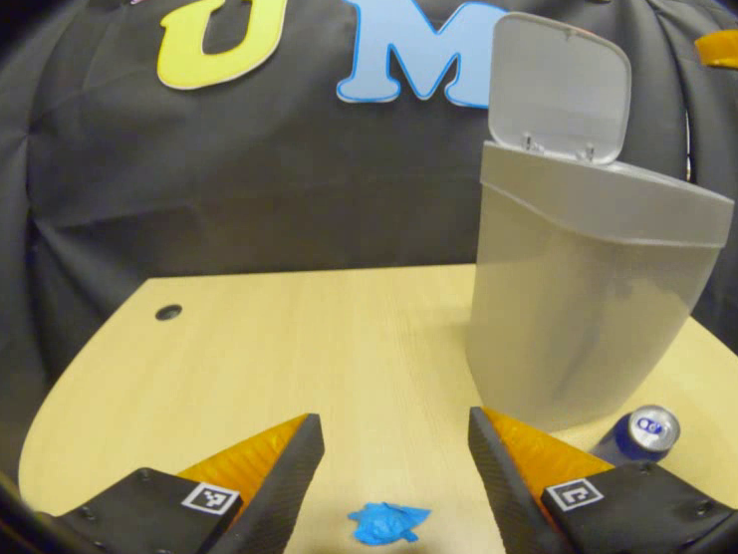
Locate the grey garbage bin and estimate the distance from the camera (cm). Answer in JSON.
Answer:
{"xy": [588, 309], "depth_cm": 18.2}

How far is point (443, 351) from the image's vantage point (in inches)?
17.11

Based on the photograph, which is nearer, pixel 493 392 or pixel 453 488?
pixel 453 488

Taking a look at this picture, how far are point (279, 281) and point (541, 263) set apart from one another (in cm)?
52.4

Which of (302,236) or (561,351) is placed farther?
(302,236)

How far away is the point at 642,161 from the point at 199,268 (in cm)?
121.4

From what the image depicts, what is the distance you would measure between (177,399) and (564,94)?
650 millimetres

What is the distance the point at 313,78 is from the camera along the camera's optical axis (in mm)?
497

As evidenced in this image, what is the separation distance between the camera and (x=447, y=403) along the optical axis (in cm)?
34.4

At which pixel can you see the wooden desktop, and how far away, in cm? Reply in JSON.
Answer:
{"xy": [273, 361], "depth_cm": 41.4}

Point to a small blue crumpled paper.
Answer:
[386,522]

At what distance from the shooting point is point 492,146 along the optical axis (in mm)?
274

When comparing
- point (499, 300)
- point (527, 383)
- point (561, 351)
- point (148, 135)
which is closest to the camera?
point (561, 351)

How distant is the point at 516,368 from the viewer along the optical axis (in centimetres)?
25.7

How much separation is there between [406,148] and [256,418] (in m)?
0.58

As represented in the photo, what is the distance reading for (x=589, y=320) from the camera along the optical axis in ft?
0.61

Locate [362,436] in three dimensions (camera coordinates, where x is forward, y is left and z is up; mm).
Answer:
(303, 10, -194)

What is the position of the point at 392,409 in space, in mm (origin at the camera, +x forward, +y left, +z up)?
(339, -26, -173)

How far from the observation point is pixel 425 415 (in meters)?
0.33

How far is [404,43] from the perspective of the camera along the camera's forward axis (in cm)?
46.8

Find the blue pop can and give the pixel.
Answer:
[641, 434]
